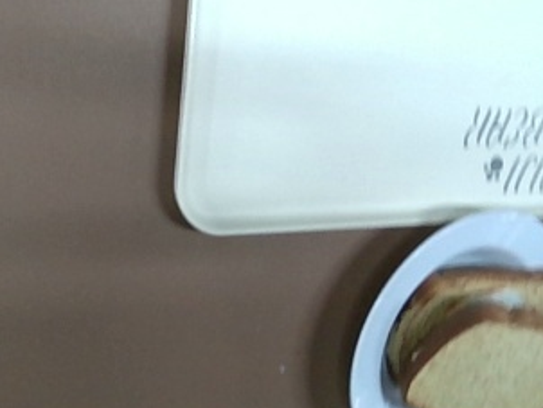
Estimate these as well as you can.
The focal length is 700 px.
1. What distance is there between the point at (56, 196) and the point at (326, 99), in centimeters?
18.4
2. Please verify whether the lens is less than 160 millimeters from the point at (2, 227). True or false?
False
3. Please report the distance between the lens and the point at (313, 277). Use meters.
0.497
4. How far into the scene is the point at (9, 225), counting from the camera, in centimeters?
38.2
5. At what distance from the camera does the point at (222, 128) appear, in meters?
0.428
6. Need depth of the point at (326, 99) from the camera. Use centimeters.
46.0
